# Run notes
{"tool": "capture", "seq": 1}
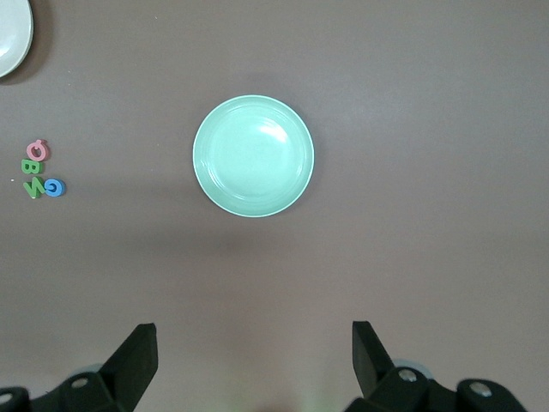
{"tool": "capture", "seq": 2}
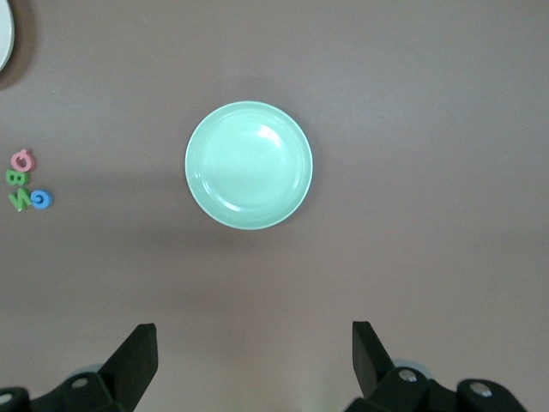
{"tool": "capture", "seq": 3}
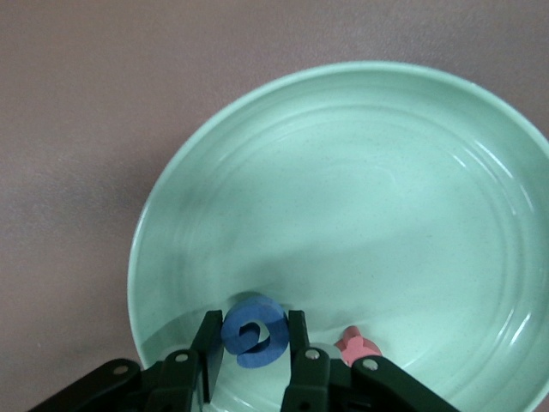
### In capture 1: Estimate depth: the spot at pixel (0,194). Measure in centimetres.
59 cm.

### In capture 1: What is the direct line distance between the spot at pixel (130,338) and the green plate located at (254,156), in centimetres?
45 cm.

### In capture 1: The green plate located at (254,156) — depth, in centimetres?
56 cm.

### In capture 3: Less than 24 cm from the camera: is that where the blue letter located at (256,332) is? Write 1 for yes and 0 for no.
1

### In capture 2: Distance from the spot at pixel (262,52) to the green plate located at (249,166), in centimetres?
17 cm.

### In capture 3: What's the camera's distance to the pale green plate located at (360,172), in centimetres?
15 cm.

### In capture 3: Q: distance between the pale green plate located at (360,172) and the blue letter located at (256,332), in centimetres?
9 cm.

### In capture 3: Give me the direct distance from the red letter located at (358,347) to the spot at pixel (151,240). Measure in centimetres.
11 cm.

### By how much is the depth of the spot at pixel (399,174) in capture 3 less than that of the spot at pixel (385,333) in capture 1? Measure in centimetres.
47 cm.

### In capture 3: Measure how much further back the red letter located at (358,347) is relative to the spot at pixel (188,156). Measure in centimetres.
3 cm.

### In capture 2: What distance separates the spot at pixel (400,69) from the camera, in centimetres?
50 cm.

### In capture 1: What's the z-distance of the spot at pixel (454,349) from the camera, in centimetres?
62 cm.

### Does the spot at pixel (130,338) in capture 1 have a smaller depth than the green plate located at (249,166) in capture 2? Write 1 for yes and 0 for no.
1

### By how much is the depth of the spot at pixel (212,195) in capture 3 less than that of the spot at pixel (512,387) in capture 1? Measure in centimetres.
48 cm.

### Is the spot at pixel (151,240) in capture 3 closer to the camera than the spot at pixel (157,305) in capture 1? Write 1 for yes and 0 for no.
1

